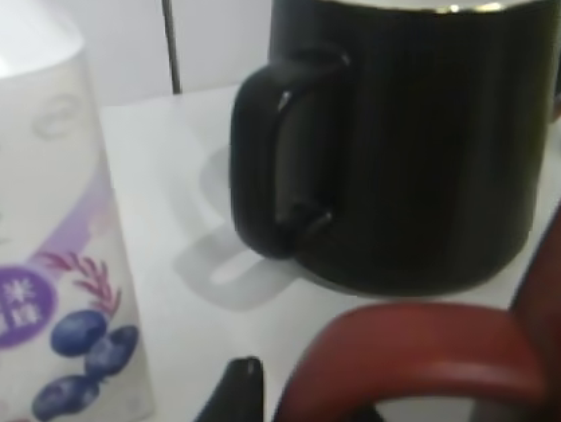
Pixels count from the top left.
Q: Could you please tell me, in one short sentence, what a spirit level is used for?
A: A spirit level is used to check whether a surface is perfectly horizontal or vertical.
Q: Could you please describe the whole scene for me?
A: A black mug with a shiny gold-coloured rim stands on a white surface, with its handle pointing left. A pale bottle decorated with blueberries and purple designs is on the left, and a red handle, apparently part of a red mug, is in the foreground at the lower right. A small dark shape also shows at the bottom edge, and the background is a pale wall with a dark vertical line.
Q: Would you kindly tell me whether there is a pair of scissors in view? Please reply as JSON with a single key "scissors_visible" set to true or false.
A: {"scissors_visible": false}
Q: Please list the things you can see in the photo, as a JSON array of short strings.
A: ["black mug with a gold-coloured rim", "pale bottle with blueberries pictured on it", "red mug-like object with a handle", "small dark object at the bottom edge", "white surface", "pale wall"]
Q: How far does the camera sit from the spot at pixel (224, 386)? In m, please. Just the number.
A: 0.103
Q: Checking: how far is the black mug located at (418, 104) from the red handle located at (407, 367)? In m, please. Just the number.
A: 0.103
